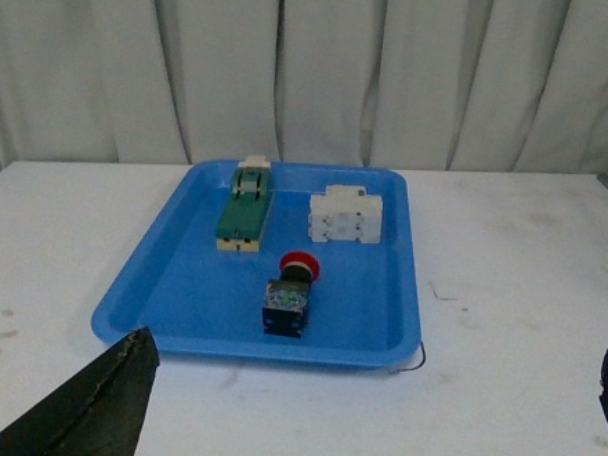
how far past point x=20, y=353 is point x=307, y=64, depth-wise about 19.2 cm
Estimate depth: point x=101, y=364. about 8.7 cm
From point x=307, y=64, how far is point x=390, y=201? about 18.8 cm
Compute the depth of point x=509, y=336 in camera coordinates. about 47.0 cm
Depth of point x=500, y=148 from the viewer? about 71.1 cm
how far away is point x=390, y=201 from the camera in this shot about 62.4 cm
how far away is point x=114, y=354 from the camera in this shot about 8.9 cm
